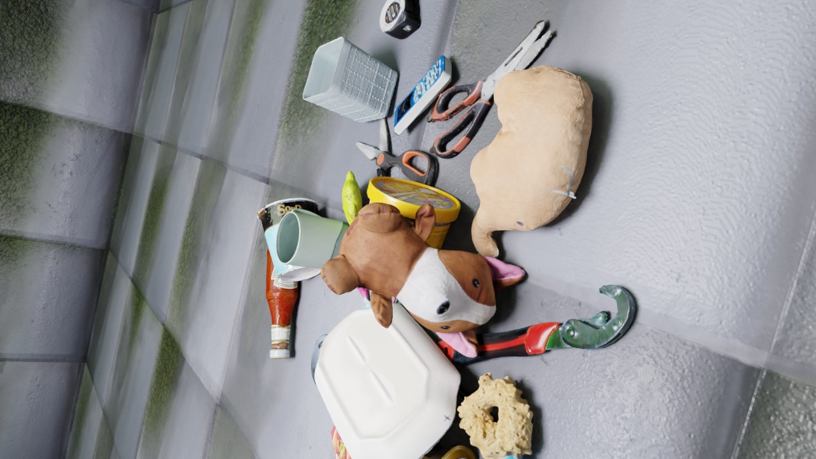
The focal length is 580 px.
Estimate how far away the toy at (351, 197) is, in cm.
90.3
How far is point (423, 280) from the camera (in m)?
0.58
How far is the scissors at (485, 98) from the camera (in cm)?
74.2
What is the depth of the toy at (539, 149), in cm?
62.8
